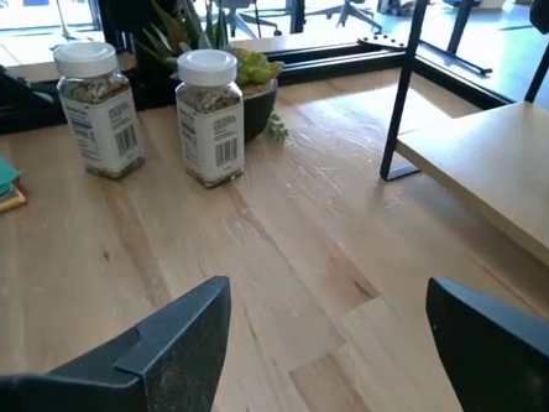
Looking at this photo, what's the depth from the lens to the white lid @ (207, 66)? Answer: around 29.6 cm
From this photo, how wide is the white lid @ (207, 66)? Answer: around 4.2 cm
